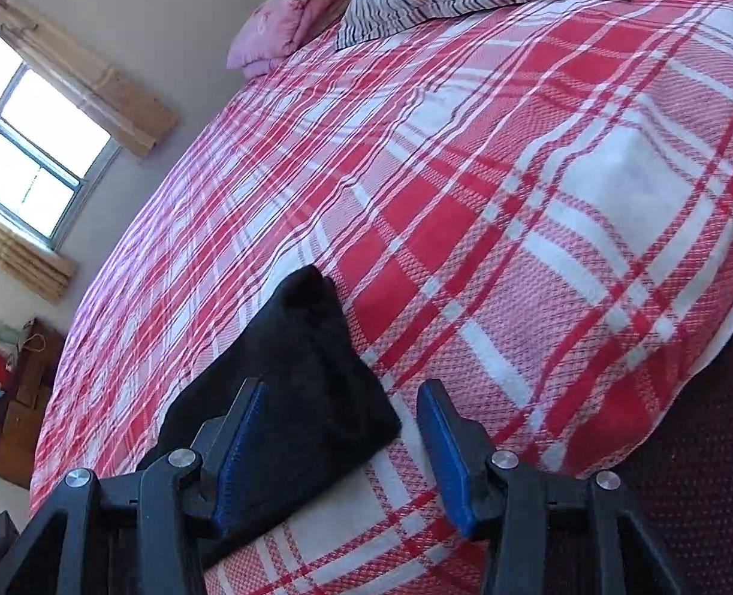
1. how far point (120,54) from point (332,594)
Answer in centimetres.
250.1 centimetres.
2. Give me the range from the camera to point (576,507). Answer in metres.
0.063 metres.
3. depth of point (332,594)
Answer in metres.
0.105 metres.
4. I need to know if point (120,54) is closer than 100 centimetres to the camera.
No.
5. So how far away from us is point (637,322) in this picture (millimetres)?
82 millimetres.
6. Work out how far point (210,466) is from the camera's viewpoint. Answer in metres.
0.073 metres.
